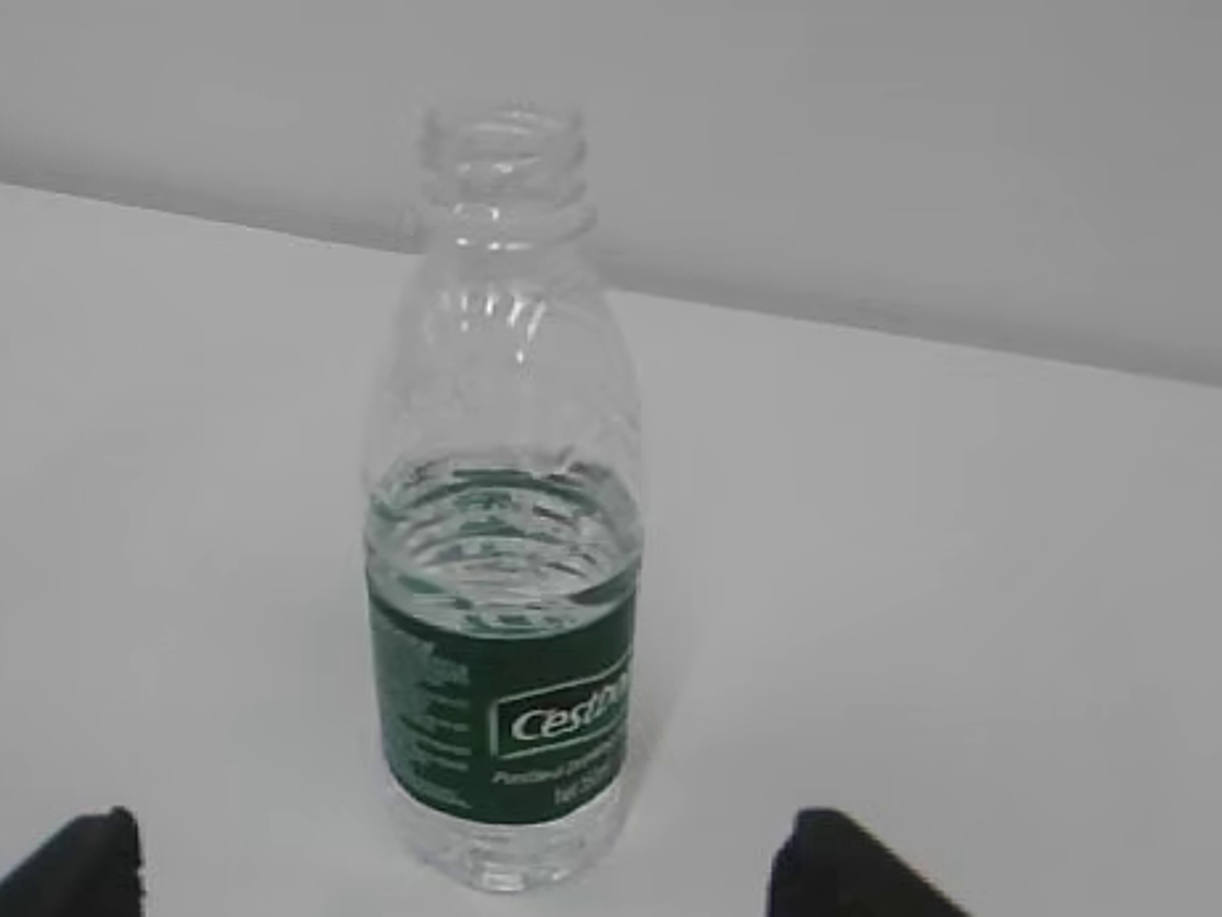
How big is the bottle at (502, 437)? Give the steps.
True size: about 17.3 cm
Opposite edges: (502, 107), (502, 891)
Size in the image = 891 - 107 = 784 px
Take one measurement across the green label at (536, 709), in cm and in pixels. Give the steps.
True size: about 5.5 cm
Opposite edges: (380, 706), (627, 711)
Size in the image = sqrt((627 - 380)^2 + (711 - 706)^2) = 247 px
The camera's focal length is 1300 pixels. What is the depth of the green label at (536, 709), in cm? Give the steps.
Distance = focal length * true size / size in the image = 1300 * 5.5 / 247 = 28.9 cm
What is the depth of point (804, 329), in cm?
53.4
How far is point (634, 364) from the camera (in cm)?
51.6
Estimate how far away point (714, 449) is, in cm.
46.7
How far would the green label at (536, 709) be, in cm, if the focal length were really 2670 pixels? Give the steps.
Distance = focal length * true size / size in the image = 2670 * 5.5 / 247 = 59.5 cm
